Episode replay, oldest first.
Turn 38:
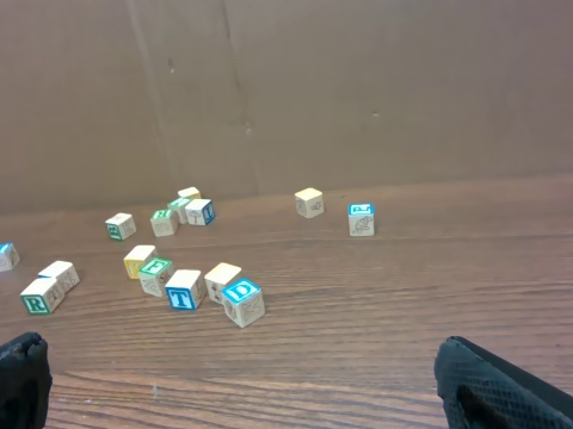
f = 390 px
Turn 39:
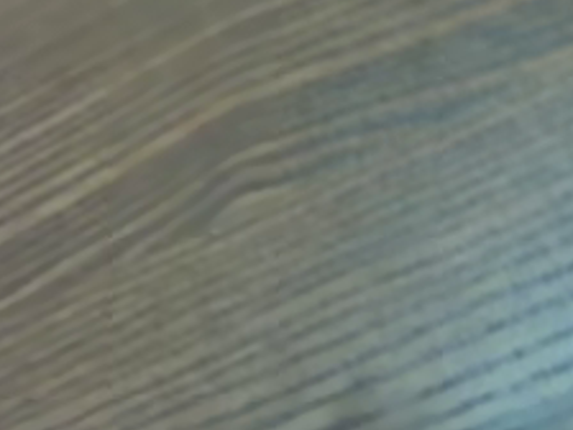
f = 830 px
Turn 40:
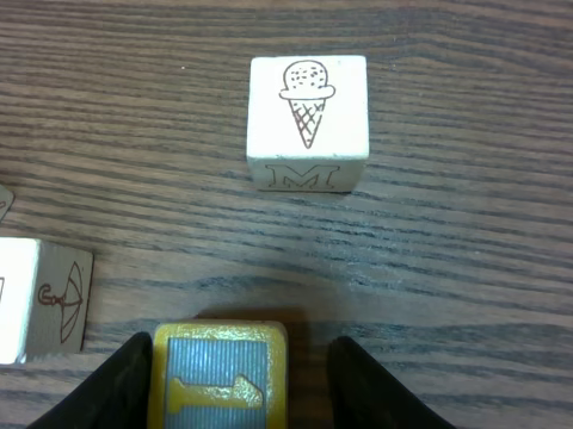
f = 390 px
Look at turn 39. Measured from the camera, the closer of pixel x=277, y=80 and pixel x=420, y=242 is pixel x=420, y=242.
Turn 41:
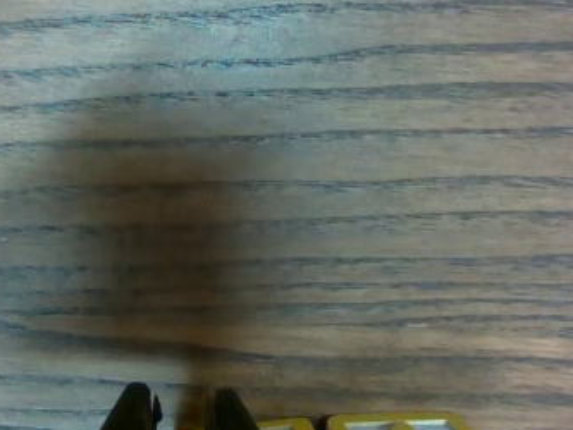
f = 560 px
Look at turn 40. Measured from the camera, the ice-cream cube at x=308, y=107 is 9.7 cm away.
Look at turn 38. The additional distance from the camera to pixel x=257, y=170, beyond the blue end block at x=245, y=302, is 27.9 cm.
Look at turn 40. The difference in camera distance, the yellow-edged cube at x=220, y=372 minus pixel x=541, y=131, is -4.7 cm.
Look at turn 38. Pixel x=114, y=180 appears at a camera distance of 69.7 cm.
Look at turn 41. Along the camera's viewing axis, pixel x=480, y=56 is 12.4 cm out.
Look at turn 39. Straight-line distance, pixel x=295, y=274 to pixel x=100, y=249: 4.6 cm.
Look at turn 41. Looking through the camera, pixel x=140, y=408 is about 8.1 cm away.
